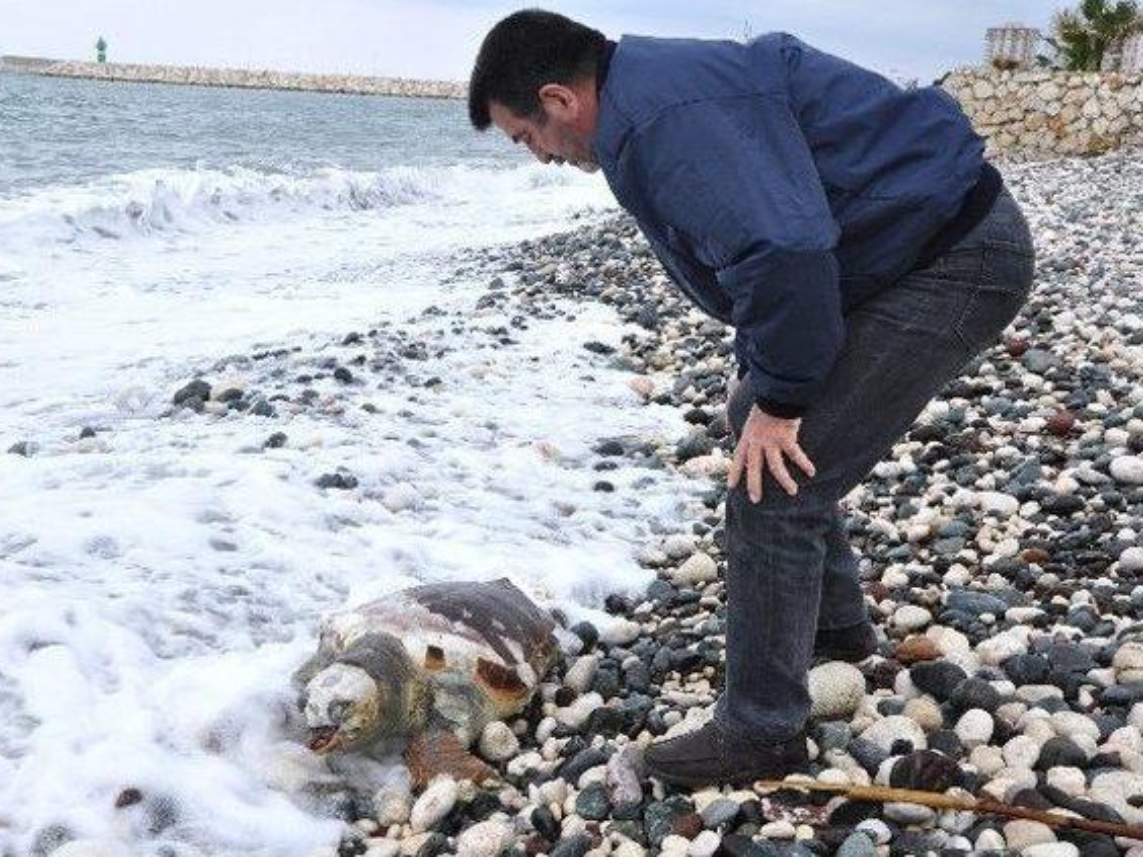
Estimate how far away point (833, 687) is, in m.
3.258
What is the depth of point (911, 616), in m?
3.796
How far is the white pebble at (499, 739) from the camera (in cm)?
350.6
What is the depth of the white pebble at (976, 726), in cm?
304.9
